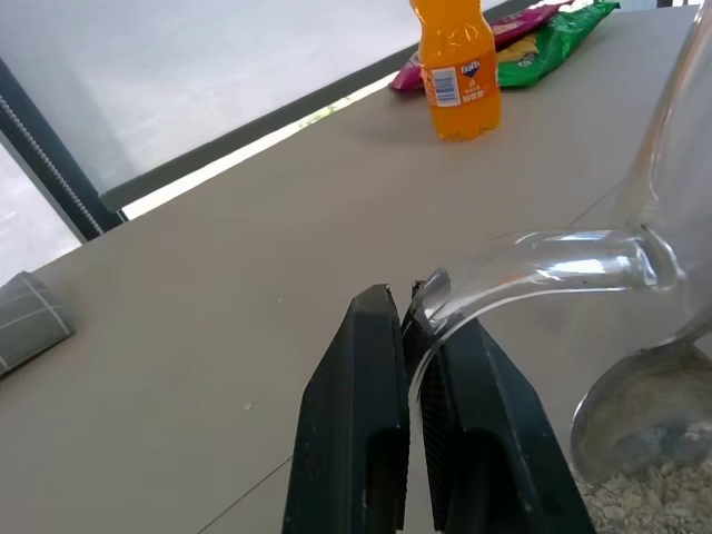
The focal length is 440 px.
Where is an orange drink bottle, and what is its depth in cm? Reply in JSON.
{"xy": [458, 58], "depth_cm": 34.6}
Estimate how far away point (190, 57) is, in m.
0.59
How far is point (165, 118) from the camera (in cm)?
59.8
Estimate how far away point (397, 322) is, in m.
0.07
